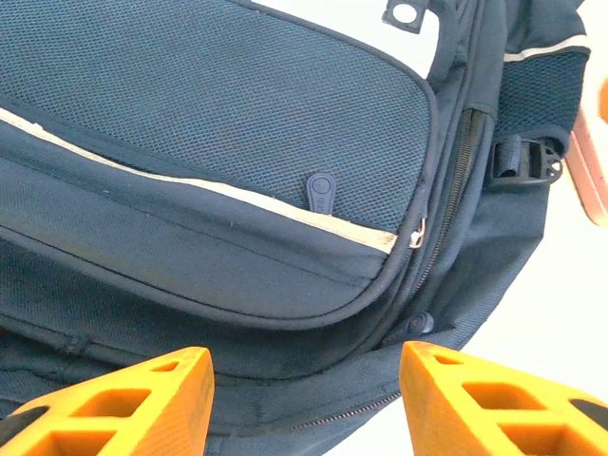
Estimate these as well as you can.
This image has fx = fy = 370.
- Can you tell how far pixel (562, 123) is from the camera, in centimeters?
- Roughly 20.5 centimeters from the viewpoint.
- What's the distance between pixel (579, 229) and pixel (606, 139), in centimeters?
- It's about 7.2 centimeters.
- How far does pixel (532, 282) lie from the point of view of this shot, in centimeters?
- 25.7 centimeters or so.
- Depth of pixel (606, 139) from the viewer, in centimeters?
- I'd say 28.0 centimeters.
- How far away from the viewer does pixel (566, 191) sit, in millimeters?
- It's roughly 290 millimeters from the lens.
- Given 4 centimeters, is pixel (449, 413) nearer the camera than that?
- No
